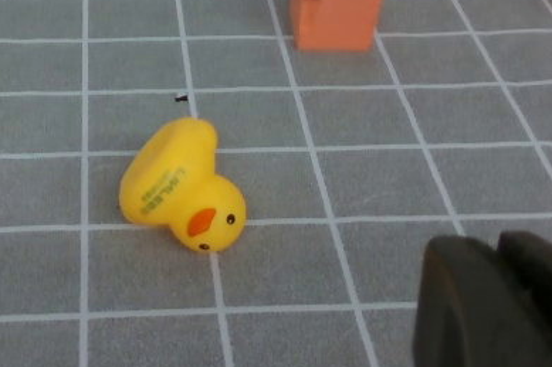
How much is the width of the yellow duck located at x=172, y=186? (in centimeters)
That'd be about 5 cm.
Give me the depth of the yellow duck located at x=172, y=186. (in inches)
Approximately 12 in.
